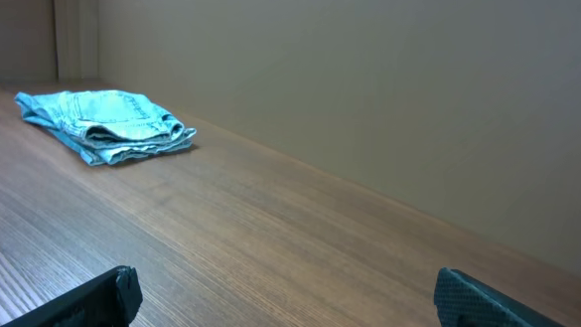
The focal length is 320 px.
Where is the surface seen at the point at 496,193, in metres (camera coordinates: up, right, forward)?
(-0.050, 0.343, 0.536)

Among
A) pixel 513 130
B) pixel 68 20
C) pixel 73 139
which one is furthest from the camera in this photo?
pixel 68 20

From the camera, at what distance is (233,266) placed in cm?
37.0

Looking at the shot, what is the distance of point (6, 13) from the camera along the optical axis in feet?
2.509

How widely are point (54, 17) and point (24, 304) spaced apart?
0.868 m

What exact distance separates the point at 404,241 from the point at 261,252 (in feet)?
0.763

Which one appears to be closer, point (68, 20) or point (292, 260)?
point (292, 260)

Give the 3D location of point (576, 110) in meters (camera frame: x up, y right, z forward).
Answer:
(0.075, 0.409, 0.459)

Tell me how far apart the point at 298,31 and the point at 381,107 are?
22.3 centimetres

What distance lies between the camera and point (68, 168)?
0.481 meters

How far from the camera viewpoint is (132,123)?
60.6 centimetres

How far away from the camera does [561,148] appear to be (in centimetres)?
47.8

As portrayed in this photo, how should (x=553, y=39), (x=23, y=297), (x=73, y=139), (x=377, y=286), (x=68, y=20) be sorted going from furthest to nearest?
(x=68, y=20) > (x=73, y=139) > (x=553, y=39) > (x=377, y=286) > (x=23, y=297)

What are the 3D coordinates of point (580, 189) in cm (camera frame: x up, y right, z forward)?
(-3.9, 43.3, 48.0)

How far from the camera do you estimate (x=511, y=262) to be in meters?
0.506

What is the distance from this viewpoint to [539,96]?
0.476 meters

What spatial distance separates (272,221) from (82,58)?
84.9 cm

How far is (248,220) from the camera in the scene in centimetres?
46.2

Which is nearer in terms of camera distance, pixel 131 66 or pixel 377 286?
pixel 377 286

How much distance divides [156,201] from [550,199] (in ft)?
1.964

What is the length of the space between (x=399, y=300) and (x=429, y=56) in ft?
1.269

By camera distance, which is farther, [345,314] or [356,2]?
[356,2]

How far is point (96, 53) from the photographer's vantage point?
96.5 centimetres
